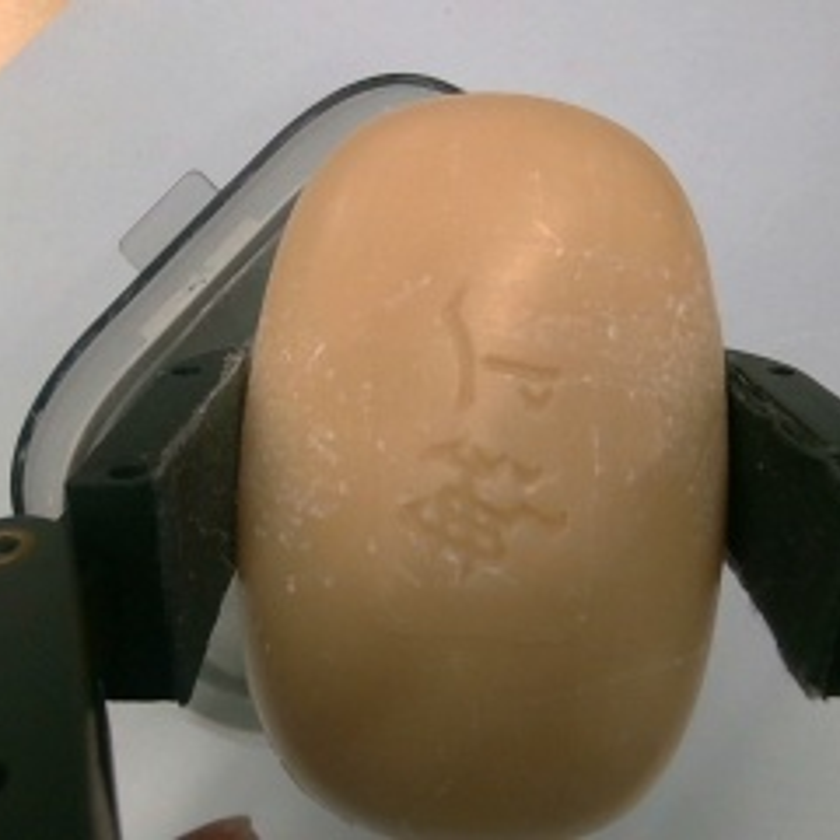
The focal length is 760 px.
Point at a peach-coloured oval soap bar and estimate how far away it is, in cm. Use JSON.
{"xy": [484, 428], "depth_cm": 7.9}
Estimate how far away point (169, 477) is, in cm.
7.5
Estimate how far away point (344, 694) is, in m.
0.082
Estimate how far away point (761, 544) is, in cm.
9.0
